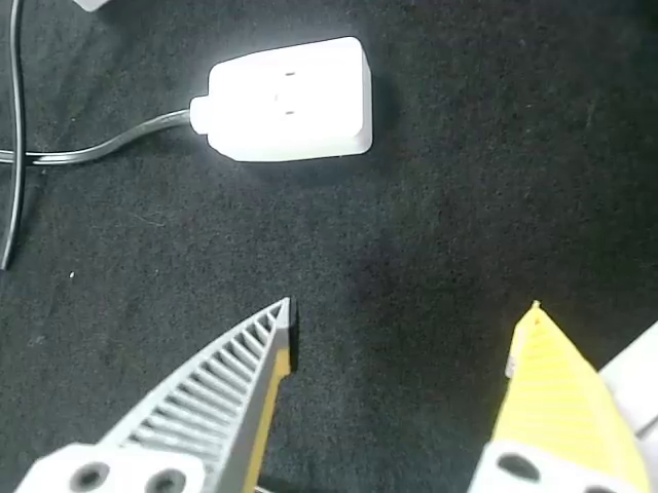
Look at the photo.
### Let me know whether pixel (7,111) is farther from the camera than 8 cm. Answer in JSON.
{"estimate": true}

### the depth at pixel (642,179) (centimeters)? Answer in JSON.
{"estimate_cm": 10.9}

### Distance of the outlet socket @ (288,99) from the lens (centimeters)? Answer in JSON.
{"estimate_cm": 11.9}

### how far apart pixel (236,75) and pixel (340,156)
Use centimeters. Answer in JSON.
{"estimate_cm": 3.5}

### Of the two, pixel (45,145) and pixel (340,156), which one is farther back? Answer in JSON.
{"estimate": "pixel (45,145)"}

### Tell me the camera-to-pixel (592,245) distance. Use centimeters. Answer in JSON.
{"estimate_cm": 11.1}

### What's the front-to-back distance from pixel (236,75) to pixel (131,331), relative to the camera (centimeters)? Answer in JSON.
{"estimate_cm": 2.3}

